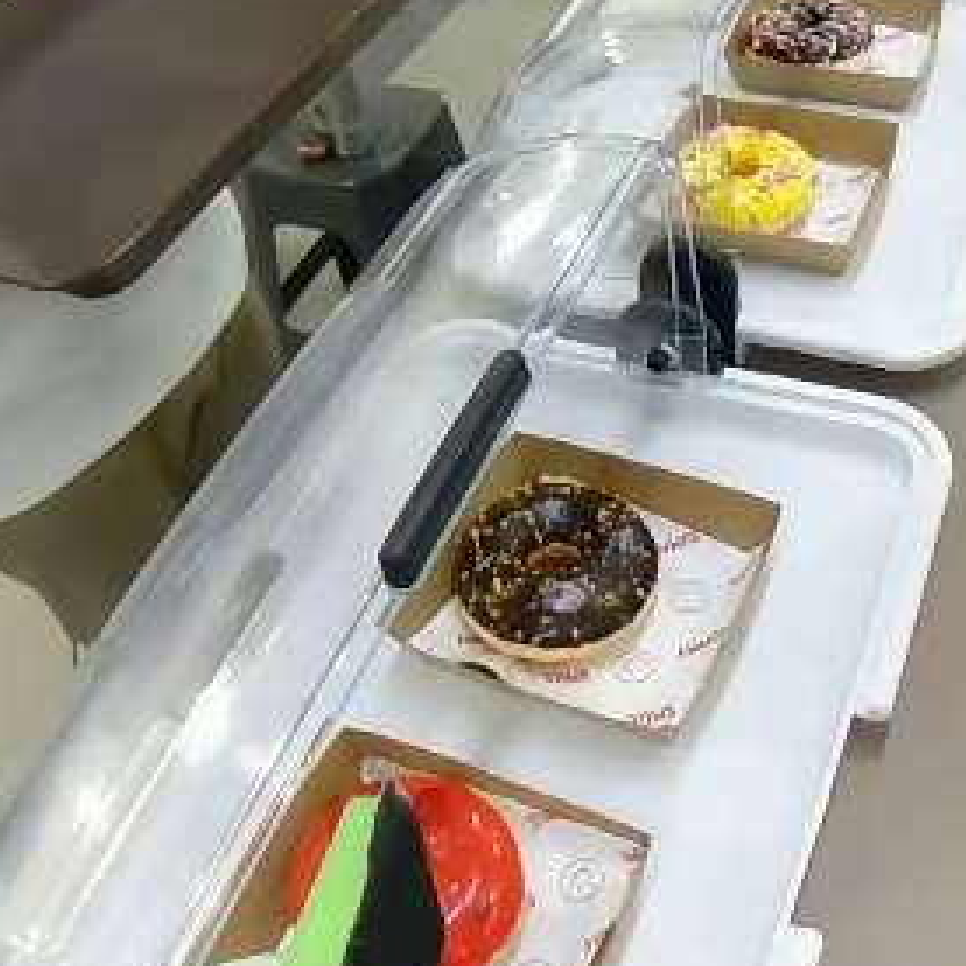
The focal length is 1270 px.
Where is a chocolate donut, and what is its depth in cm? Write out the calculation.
Pixel: (558, 561)
Opposite edges: (456, 570), (656, 570)
Span in the image = 656 - 456 = 200 px
Real span ≈ 8.9 cm
Distance = focal length · real span / span in the image = 1270 · 8.9 / 200 = 56.5 cm
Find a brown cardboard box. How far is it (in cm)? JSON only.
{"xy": [719, 509], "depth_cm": 59.3}
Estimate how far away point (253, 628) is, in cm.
38.1
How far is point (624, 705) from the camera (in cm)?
53.7
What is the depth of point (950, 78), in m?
0.872
